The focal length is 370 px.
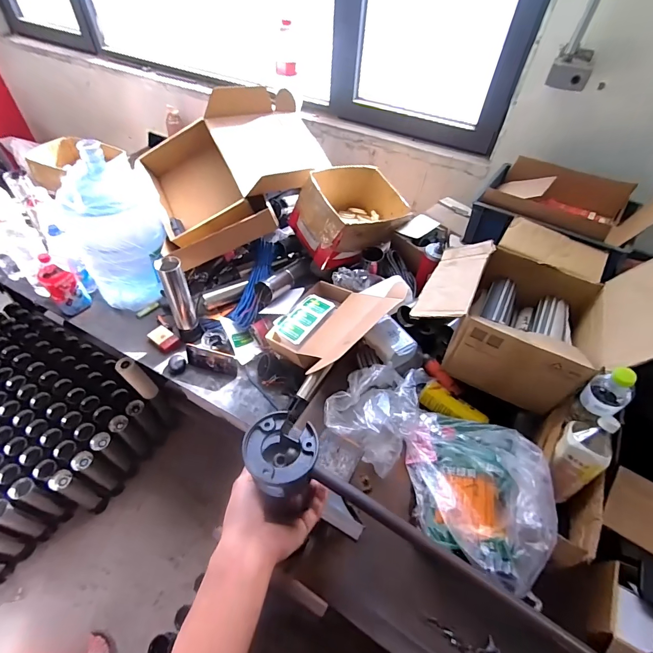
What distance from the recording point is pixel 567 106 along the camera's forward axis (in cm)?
113.0

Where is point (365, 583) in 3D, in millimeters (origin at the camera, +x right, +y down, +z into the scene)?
(75, 497, 717)

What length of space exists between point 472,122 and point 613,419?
3.670ft

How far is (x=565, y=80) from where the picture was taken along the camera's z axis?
996mm

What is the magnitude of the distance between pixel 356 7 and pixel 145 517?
6.717ft

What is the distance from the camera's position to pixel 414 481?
31.55 inches

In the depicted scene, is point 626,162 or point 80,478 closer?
point 626,162

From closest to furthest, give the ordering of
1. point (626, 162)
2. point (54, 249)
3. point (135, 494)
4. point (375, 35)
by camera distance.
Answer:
point (626, 162)
point (54, 249)
point (375, 35)
point (135, 494)

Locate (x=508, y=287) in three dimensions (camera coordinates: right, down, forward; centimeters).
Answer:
(47.9, -10.3, 97.4)

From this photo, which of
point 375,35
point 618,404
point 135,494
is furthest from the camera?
point 135,494

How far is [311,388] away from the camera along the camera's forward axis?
1001 mm

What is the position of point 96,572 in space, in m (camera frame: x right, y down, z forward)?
(-0.811, 0.868, 1.309)

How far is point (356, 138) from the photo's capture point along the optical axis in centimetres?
158.3

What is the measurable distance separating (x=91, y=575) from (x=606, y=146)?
217.3 cm

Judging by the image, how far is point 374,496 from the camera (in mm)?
793

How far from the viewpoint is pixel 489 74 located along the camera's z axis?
1251mm

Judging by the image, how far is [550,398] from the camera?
81.2 centimetres

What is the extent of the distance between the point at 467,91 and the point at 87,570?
216.3 cm

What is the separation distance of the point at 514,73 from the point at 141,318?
145.5 centimetres

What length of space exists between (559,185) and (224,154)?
107.6cm

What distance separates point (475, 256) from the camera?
0.94 metres

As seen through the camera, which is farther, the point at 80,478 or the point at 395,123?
the point at 395,123

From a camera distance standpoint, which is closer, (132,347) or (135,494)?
(132,347)
